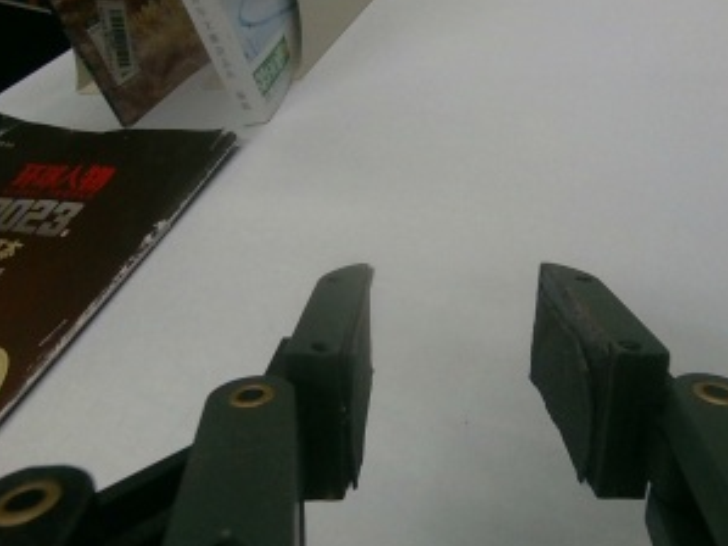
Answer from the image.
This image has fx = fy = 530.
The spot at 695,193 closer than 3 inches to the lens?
no

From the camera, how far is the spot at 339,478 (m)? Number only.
0.079

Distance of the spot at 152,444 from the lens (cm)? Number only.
16.9

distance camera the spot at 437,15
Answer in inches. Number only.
13.2

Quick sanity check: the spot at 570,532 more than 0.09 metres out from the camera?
yes

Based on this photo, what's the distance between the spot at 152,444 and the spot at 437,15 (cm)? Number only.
29.5

